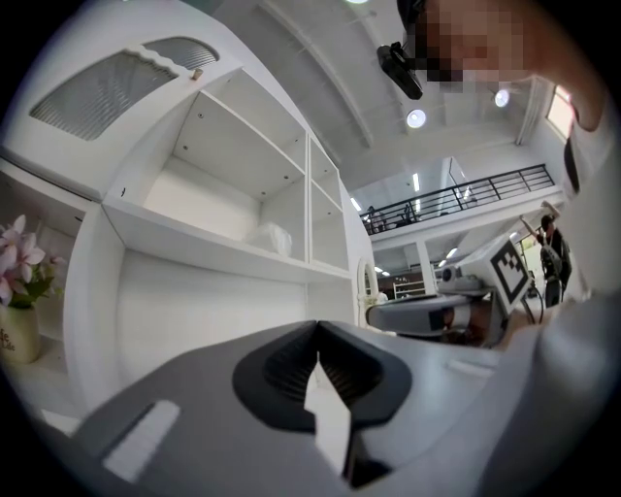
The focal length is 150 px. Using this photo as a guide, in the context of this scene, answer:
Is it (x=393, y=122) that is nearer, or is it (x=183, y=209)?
(x=183, y=209)

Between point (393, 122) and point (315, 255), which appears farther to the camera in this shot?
point (393, 122)

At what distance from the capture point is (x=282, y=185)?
51.6cm

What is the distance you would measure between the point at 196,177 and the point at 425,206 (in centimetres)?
553.4

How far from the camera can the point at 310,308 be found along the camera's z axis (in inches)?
26.20

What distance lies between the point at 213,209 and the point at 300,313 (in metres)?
0.556

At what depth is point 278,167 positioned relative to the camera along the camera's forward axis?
17.11 inches

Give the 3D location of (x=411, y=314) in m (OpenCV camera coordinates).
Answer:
(0.089, 0.060, 0.110)

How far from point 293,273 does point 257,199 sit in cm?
35.8

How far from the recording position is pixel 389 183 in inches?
195.77

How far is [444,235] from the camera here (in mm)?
2888

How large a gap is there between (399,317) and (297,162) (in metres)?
0.595

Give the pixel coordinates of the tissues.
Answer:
(269, 237)

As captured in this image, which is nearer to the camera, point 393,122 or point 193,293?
point 193,293

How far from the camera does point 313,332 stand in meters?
0.100

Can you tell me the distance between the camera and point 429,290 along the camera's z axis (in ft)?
8.866

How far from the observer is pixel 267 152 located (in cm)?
37.9

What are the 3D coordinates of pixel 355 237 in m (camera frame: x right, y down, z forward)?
(0.479, -0.117, 1.591)
